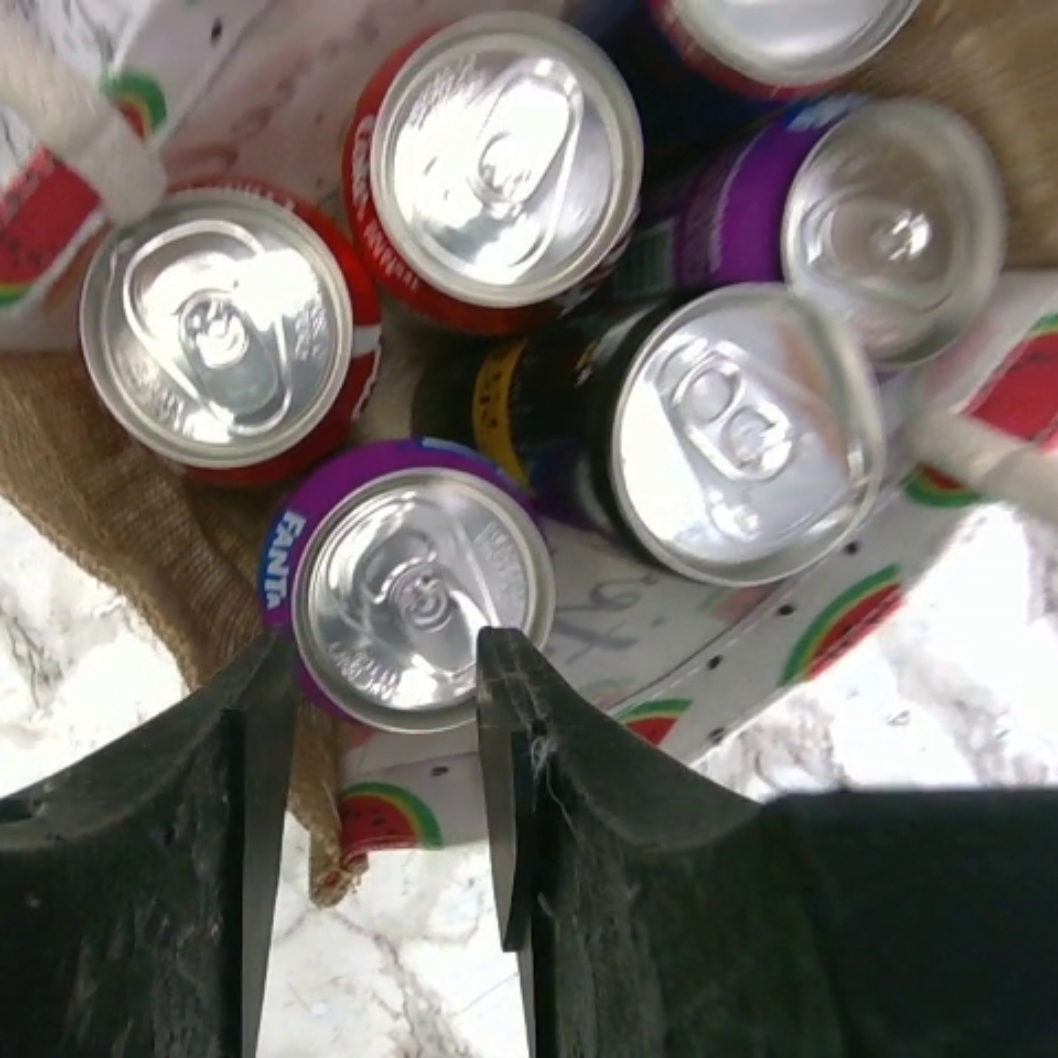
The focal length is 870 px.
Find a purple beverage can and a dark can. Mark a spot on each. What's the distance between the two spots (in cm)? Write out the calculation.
Purple beverage can: pixel (867, 203), depth ≈ 17.7 cm
Dark can: pixel (704, 435), depth ≈ 15.4 cm
Difference in the image plane ≈ 6.5 cm
Depth difference = 17.7 - 15.4 = 2.3 cm
Distance = √(difference in the image plane² + depth difference²) = √(6.5² + 2.3²) = 6.9 cm
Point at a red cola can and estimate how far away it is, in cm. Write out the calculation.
Pixel: (494, 144)
Edge pixels: (342, 174), (640, 174)
Size in the image = 640 - 342 = 298 px
Physical size ≈ 6.0 cm
Distance from the camera = focal length × physical size / size in the image = 870 × 6.0 / 298 = 17.5 cm
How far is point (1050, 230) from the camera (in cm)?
17.0
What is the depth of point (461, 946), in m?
0.344
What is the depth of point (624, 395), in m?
0.149
